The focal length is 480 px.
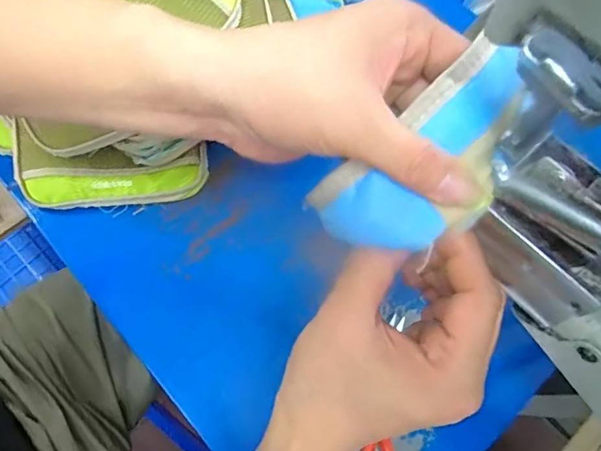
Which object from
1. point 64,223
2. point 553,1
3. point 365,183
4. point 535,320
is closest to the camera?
point 553,1

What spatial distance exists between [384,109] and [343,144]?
0.071 feet

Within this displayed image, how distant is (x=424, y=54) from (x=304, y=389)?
168 millimetres

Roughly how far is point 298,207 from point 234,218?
65mm

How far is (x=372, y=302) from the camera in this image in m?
0.232

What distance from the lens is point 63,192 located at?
18.46 inches

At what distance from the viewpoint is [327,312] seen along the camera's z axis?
0.236m

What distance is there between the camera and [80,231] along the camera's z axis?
48.6 cm

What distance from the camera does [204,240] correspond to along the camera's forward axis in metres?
0.472

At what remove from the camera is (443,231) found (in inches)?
8.72

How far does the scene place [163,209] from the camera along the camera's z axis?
0.492 m

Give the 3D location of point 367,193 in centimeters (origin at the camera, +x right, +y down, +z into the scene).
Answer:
(3.1, -1.5, 22.4)

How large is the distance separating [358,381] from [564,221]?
0.366 feet

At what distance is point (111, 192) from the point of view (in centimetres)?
47.9

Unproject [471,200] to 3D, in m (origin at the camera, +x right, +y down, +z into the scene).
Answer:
(0.076, -0.011, 0.216)

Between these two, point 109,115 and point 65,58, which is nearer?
point 65,58

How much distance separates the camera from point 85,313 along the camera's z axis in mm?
476

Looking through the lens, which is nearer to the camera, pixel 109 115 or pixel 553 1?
pixel 553 1

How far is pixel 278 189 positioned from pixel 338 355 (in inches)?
10.47

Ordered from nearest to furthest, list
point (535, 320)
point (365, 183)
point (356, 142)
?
point (356, 142)
point (365, 183)
point (535, 320)

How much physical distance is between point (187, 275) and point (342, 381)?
269mm

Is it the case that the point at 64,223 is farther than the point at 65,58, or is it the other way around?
the point at 64,223

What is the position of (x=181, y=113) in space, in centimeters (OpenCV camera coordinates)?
(-5.5, -5.2, 22.0)
